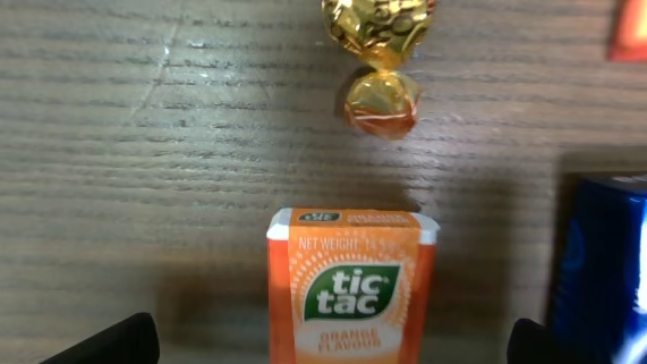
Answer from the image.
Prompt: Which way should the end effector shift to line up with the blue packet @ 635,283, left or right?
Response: right

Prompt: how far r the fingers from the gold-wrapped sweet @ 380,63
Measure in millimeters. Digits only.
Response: 69

